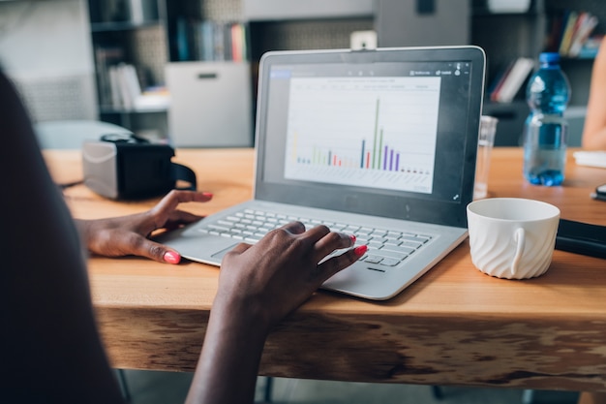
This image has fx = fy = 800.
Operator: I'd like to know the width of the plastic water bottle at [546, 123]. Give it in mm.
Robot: About 64 mm across.
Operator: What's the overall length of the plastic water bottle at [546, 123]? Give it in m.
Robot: 0.199 m or so.
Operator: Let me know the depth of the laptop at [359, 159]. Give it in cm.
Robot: Looks like 101.5 cm.
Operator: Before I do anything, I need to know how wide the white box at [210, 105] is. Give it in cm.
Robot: It measures about 33.5 cm.
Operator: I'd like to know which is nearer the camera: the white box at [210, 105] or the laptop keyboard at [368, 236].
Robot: The laptop keyboard is closer.
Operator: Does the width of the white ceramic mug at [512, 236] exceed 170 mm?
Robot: no
